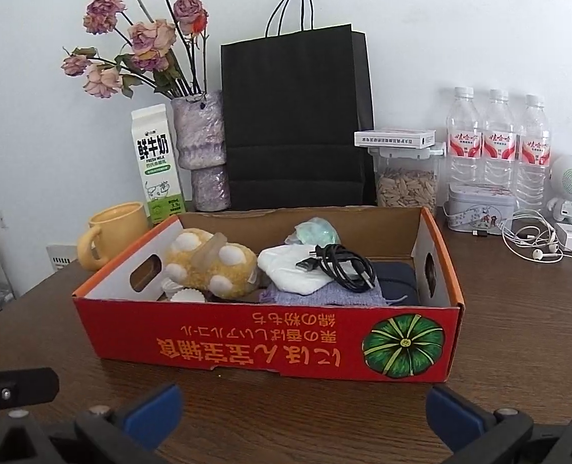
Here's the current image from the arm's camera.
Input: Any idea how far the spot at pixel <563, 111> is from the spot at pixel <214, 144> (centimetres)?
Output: 64.5 centimetres
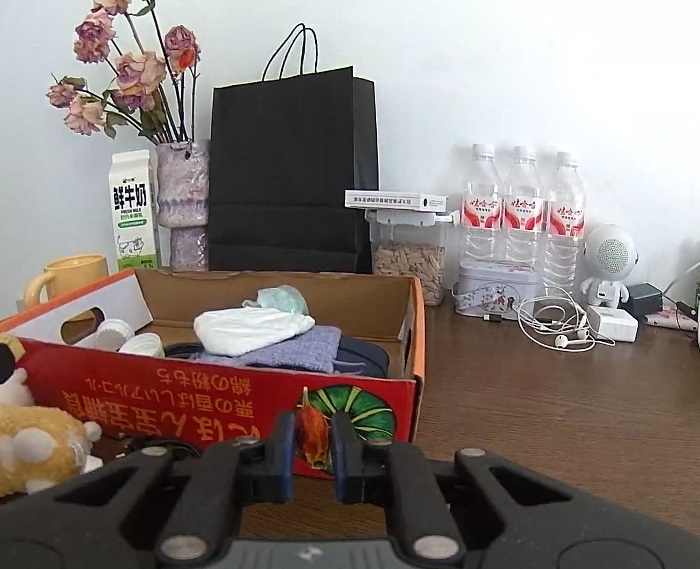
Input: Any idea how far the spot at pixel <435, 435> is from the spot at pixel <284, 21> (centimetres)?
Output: 70.6 centimetres
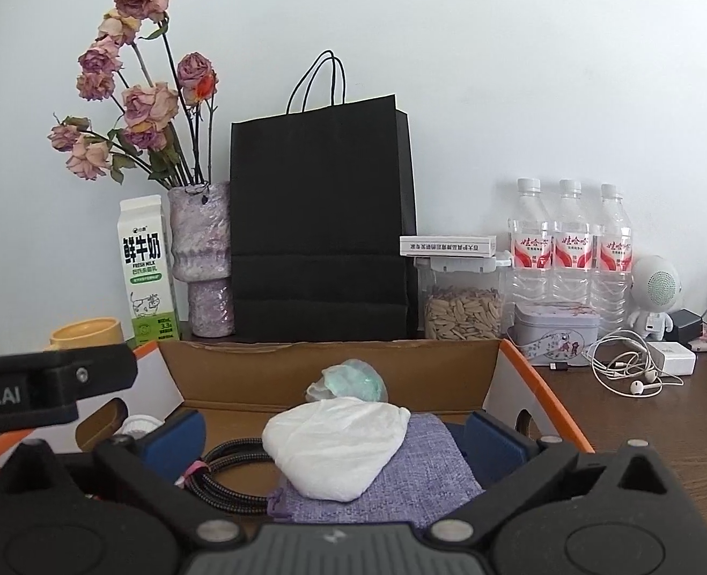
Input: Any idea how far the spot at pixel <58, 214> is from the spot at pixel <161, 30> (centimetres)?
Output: 71.6 centimetres
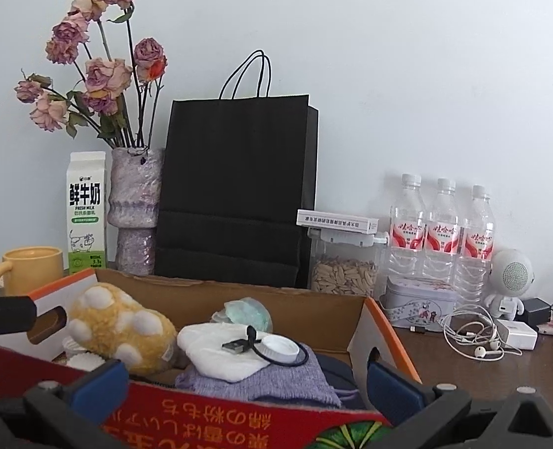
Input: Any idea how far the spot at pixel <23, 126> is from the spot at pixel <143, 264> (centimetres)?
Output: 64.2 centimetres
